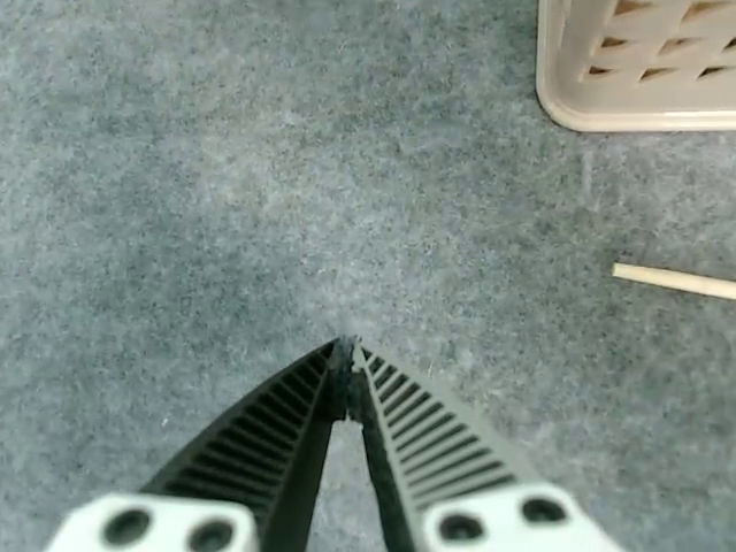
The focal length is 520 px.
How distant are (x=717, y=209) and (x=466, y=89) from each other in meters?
0.093

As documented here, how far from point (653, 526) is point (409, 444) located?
0.114 meters

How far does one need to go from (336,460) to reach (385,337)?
0.147 feet

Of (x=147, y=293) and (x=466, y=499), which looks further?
(x=147, y=293)

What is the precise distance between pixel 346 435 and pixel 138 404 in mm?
82

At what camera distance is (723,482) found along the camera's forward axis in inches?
6.17

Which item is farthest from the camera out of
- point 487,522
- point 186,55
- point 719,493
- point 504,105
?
point 186,55

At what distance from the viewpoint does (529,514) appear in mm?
75

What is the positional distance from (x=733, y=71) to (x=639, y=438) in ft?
0.363

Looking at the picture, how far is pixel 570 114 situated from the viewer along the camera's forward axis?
0.180 metres

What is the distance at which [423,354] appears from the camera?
177 mm

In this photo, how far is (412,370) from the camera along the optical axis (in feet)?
0.380

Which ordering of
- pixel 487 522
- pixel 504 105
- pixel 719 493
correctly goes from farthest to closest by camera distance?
pixel 504 105, pixel 719 493, pixel 487 522

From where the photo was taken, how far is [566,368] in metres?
0.168

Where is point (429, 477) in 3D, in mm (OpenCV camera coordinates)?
(10, 33, 85)

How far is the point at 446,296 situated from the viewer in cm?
18.0

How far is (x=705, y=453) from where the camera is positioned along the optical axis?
0.158 meters

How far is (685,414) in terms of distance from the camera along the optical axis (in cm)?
16.1

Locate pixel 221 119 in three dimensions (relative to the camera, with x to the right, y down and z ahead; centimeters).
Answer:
(-5.8, -6.2, 20.7)

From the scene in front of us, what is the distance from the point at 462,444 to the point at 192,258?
14.3 cm

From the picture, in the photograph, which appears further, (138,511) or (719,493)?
(719,493)

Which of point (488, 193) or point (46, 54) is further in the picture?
point (46, 54)

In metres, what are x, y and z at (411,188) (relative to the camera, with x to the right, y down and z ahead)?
(0.016, -0.032, 0.189)
